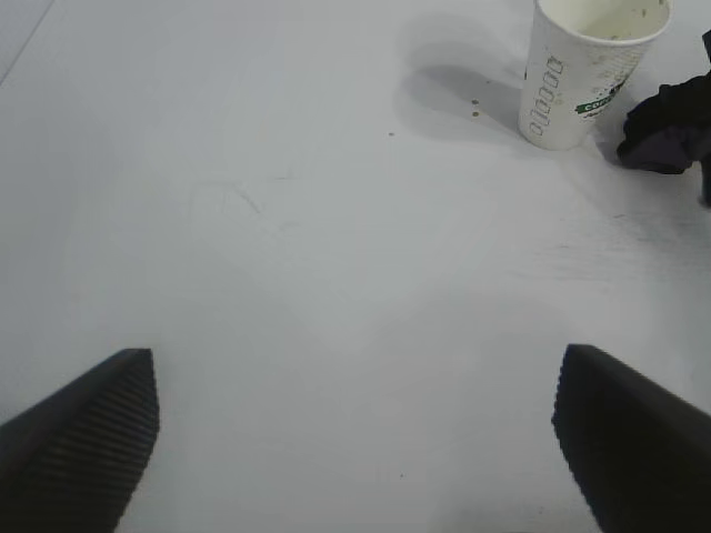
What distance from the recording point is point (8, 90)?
50.3 cm

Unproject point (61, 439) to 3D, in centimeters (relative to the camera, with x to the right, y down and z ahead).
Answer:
(-4.5, 2.8, 8.6)

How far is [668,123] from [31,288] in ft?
1.52

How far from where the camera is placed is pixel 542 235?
399mm

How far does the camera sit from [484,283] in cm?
38.0

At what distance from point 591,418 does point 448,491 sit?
0.741 ft

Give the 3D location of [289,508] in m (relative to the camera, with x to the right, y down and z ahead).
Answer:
(-0.039, 0.139, 0.312)

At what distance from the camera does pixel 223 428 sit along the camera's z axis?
33.6 centimetres

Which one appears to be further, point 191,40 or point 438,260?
point 191,40

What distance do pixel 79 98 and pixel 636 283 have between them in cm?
46.5

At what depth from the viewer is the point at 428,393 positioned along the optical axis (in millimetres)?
342

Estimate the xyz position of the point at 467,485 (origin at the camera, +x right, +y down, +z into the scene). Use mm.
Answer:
(57, 128, 314)

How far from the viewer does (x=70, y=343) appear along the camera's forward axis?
14.62 inches

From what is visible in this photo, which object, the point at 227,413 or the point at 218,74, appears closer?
the point at 227,413

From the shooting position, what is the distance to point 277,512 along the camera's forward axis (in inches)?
12.24

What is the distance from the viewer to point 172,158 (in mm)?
452

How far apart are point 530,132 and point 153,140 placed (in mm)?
298

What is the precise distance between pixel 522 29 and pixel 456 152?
0.533ft

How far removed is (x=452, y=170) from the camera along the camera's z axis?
0.43m

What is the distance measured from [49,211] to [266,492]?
26.8 centimetres
